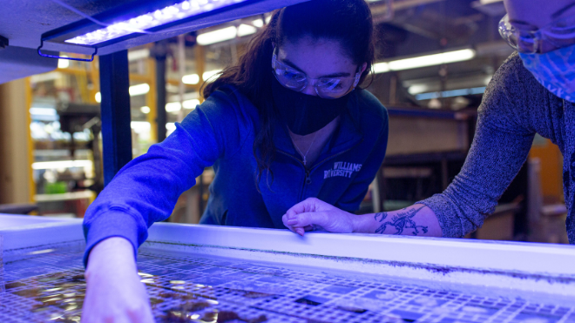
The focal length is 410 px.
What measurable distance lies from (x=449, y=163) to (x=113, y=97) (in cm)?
244

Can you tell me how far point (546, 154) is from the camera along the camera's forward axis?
28.8 ft

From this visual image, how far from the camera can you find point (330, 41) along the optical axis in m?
0.99

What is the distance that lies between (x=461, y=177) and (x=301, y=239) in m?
0.54

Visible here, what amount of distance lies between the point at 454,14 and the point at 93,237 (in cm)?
804

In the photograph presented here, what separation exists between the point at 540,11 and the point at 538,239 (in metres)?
3.74

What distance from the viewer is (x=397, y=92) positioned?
34.0 ft

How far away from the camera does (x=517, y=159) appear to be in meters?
1.09

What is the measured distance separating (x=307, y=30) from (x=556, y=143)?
0.68 meters

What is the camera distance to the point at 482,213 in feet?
3.74

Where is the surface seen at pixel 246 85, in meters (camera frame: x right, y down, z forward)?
(-0.12, -0.21, 1.15)

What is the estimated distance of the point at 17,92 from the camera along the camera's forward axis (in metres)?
3.79

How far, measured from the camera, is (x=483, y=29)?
8.87m

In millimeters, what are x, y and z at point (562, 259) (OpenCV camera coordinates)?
(424, 151, 637)

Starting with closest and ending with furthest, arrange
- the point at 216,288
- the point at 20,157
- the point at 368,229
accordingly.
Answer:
1. the point at 216,288
2. the point at 368,229
3. the point at 20,157

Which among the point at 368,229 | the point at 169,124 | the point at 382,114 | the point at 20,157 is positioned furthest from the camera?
the point at 169,124

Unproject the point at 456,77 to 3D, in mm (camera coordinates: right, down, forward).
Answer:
(4427, -2208, 10781)

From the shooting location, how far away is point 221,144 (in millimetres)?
1085

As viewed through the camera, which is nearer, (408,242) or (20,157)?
(408,242)

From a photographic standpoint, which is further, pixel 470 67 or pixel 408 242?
pixel 470 67

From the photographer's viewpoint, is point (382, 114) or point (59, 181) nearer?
point (382, 114)

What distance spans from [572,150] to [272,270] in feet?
2.36

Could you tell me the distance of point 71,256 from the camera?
106 centimetres
